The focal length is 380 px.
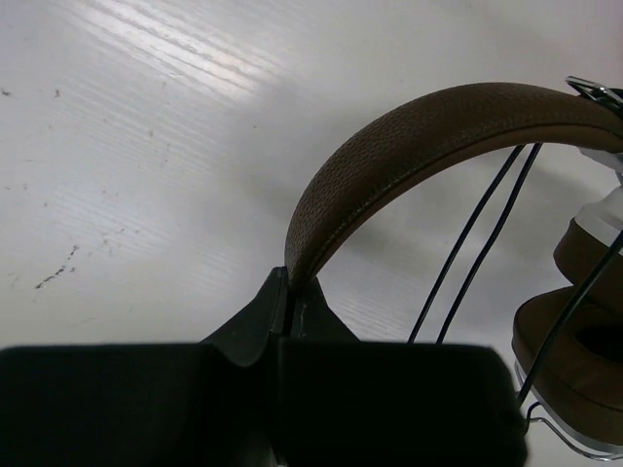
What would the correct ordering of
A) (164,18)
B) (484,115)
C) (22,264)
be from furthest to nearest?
(22,264) → (164,18) → (484,115)

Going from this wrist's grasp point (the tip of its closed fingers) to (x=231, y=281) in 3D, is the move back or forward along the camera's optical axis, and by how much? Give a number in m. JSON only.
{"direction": "forward", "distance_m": 0.102}

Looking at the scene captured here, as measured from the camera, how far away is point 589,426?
0.500 ft

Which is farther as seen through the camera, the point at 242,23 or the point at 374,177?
the point at 242,23

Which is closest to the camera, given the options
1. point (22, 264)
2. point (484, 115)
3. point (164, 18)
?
point (484, 115)

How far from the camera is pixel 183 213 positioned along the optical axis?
23.3cm

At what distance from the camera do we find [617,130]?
107 millimetres

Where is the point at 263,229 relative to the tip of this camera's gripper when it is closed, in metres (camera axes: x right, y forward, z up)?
(-0.024, 0.093, 0.022)

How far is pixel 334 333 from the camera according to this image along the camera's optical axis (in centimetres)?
8.6

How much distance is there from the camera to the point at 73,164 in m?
0.216

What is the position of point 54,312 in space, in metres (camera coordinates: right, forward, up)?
(-0.166, 0.243, -0.049)

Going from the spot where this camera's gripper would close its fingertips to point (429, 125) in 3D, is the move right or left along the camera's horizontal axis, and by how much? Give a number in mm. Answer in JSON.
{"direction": "right", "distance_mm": 38}

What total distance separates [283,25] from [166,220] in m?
0.131

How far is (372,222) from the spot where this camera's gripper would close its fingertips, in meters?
0.113

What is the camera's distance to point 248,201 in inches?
9.27

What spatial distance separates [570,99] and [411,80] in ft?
0.431

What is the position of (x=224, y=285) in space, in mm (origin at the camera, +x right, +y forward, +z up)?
(-57, 252, -32)

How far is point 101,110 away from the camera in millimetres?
209

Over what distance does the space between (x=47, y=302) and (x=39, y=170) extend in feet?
0.276

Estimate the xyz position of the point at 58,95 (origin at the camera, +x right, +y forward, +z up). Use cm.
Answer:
(-13.6, 20.4, 7.6)

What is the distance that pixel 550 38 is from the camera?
226 millimetres

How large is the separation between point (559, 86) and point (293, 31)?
168mm

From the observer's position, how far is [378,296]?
0.880 feet

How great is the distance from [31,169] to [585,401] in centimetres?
29.6

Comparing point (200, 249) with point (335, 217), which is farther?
point (200, 249)

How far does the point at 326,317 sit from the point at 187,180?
16.1 centimetres
